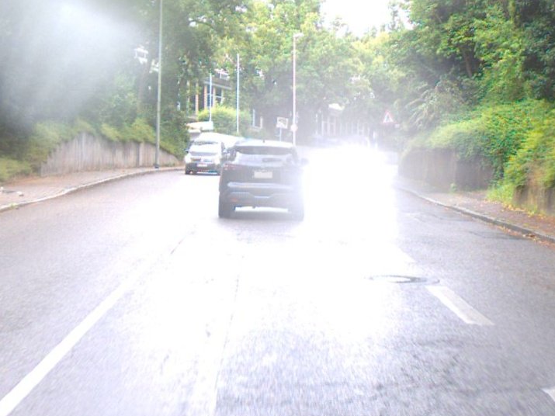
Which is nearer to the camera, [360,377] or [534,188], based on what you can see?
[360,377]

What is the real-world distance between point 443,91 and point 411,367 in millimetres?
42079

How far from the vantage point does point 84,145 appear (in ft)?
179

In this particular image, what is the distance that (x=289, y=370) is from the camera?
8.71m

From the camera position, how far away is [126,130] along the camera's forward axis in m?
66.3

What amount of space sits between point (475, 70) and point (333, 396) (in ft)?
139

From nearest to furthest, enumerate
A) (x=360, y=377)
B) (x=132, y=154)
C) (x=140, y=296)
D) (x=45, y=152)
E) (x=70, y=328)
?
(x=360, y=377)
(x=70, y=328)
(x=140, y=296)
(x=45, y=152)
(x=132, y=154)

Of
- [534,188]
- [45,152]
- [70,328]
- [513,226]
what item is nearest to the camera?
[70,328]

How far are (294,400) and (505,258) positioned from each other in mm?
11088

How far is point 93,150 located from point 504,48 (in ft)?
69.5

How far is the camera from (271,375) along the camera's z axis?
8561 millimetres

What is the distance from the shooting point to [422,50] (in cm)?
4853

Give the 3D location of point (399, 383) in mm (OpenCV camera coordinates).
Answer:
(813, 1106, 8392)

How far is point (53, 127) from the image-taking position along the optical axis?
1943 inches

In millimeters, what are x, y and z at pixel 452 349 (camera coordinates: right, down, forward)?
(1362, 1052, 9824)

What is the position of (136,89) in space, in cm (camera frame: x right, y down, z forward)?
(-868, -692, 7693)

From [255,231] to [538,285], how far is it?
840cm

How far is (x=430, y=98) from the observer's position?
48.8 metres

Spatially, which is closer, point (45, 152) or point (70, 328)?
point (70, 328)

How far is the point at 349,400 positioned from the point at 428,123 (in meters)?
41.4

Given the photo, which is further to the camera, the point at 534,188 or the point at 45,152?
the point at 45,152

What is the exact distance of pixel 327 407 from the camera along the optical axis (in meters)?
7.62

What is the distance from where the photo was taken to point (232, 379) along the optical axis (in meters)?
8.53
